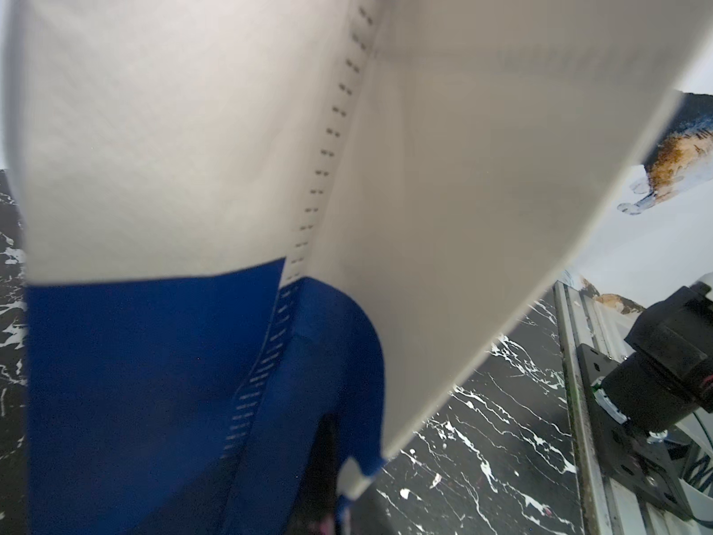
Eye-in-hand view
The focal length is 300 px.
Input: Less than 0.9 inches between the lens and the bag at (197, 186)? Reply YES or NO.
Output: NO
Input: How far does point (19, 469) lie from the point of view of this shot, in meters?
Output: It's 0.160 meters away.
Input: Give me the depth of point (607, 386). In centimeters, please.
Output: Depth: 36.5 centimeters.
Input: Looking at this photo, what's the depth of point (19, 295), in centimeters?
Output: The depth is 23.2 centimeters.
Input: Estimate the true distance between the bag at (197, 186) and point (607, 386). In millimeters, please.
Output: Roughly 467 millimeters in a straight line.
